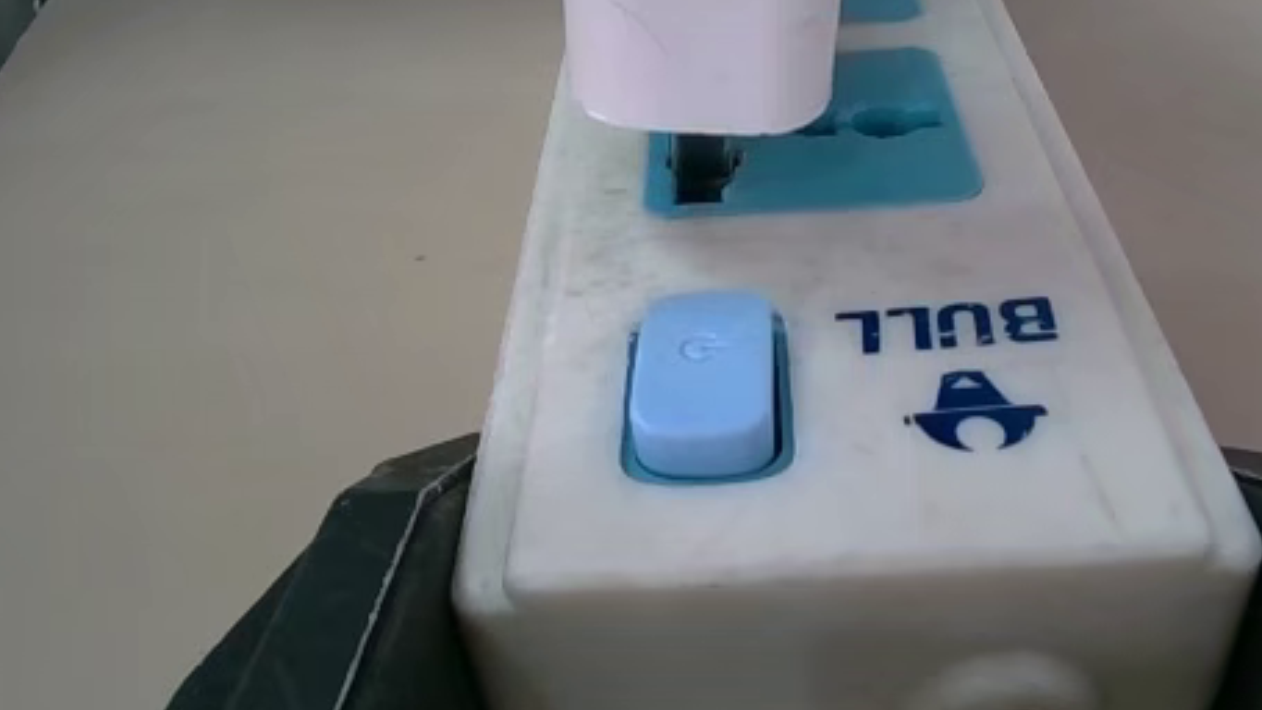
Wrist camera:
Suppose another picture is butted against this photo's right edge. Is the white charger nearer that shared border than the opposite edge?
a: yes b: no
a

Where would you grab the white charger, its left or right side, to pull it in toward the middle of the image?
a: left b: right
a

